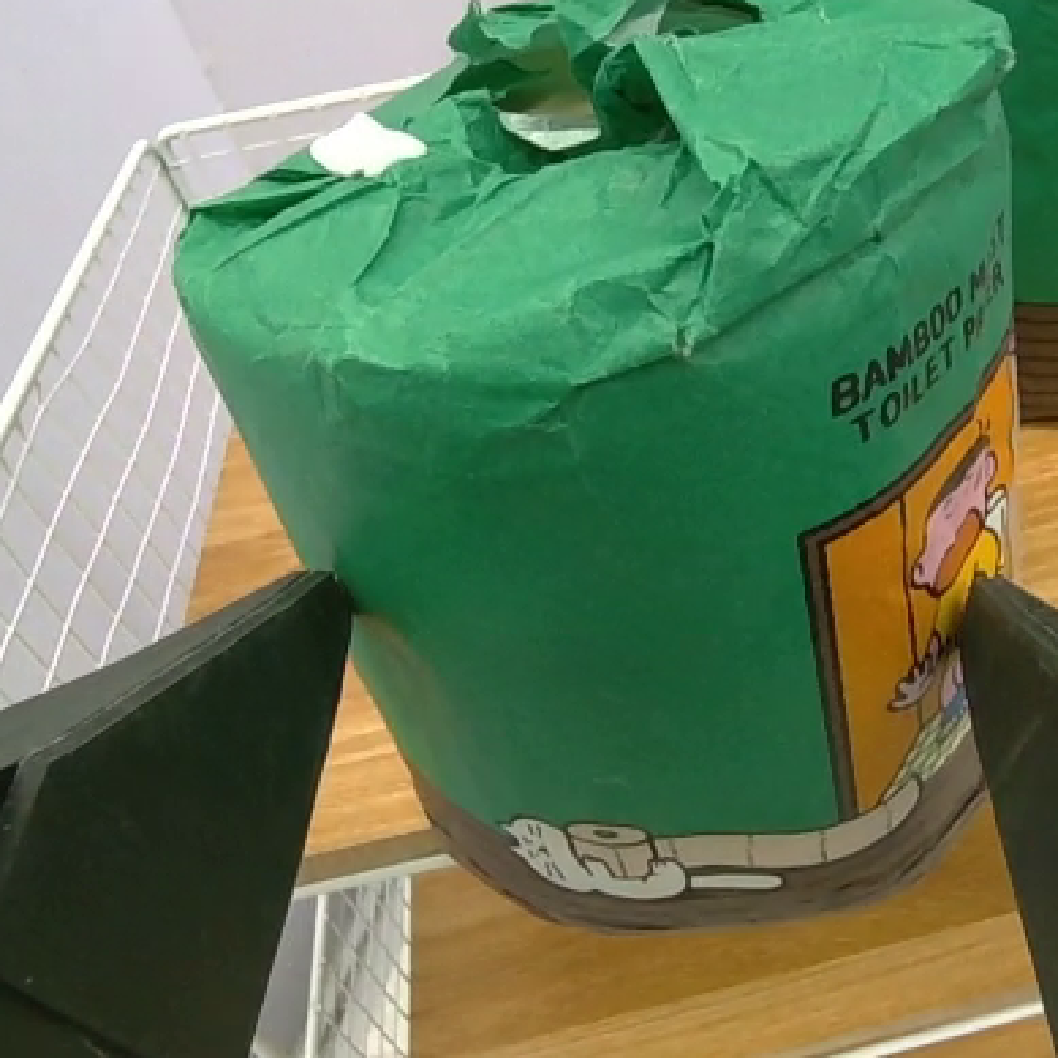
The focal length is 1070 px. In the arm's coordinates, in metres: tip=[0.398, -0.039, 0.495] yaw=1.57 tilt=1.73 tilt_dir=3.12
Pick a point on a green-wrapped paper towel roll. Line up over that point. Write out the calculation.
Green-wrapped paper towel roll: at (610, 349)
Spot straight below the gripper: (641, 606)
Error right in the image ~ 0.006 m (measured parallel to the ground, though from here the point appears left of the landing spot)
Error up in the image ~ -0.017 m (measured parallel to the ground, though from here the point appears above the landing spot)
Image right, in the arm's axes = (cos(yaw), sin(yaw)) = (cos(1.57), sin(1.57)) = (0.001, 1.000)
Image up, in the arm's axes = (-sin(yaw), cos(yaw)) = (-1.000, 0.001)
Move = error right * image right + error up * image up = 0.006 * (0.001, 1.000) + (-0.017) * (-1.000, 0.001) = (0.017, 0.006) m
Goal = tip + move = (0.398, -0.039) + (0.017, 0.006) = (0.415, -0.033) m
Distance to move = sqrt(0.017**2 + 0.006**2) = 0.018 m
Lined up already (within 0.02 m)? 0.018 < 0.02, so yes
